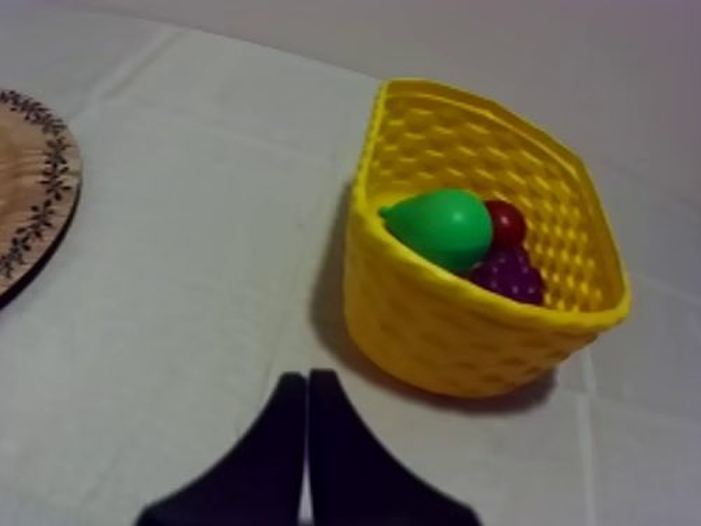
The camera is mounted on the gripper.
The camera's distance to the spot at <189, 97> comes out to 48.1 centimeters.
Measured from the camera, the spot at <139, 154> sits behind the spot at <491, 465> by 10.1 centimeters.
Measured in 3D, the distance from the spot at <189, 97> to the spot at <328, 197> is 17.7 centimeters.
